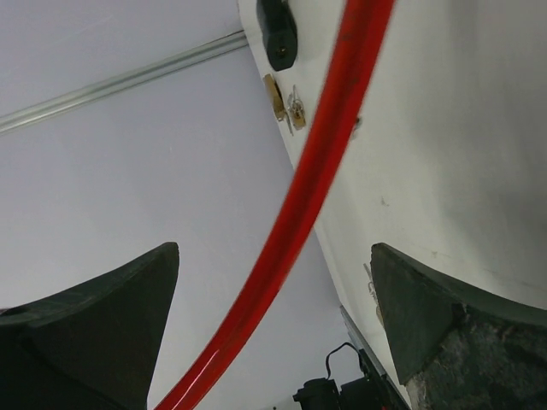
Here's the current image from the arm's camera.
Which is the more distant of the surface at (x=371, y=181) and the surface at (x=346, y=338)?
the surface at (x=346, y=338)
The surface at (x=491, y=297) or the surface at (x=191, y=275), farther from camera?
the surface at (x=191, y=275)
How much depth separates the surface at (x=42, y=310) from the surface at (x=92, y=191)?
76.6 centimeters
